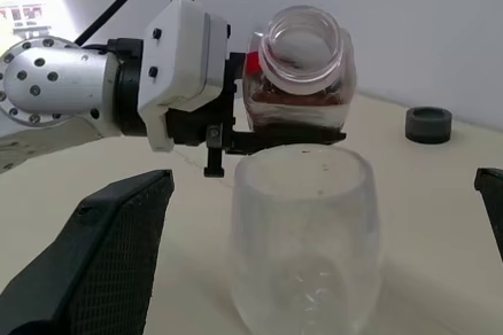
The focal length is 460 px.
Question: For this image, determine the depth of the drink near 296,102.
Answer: The camera is 22.3 centimetres from the drink near 296,102.

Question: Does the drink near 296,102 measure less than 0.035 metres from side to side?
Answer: nope

